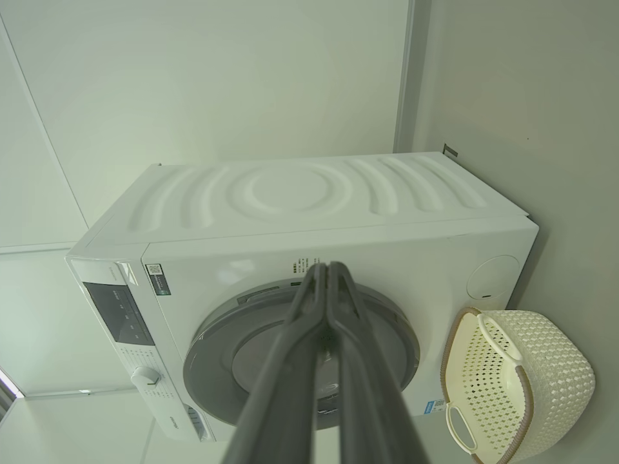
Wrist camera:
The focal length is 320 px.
Taking depth into account, the spot at x=243, y=94 and the spot at x=4, y=108 are 0.488 m apart.
Taking depth into account, the spot at x=85, y=20 and the spot at x=88, y=91 are 0.128 m apart.
Comparing the spot at x=80, y=189 with the spot at x=88, y=91, the nearer to the camera is the spot at x=88, y=91.
Straight-line distance, the spot at x=98, y=144 to the spot at x=120, y=46: 0.212 m.
Measured from the camera, the spot at x=243, y=94 is 0.683 m away.
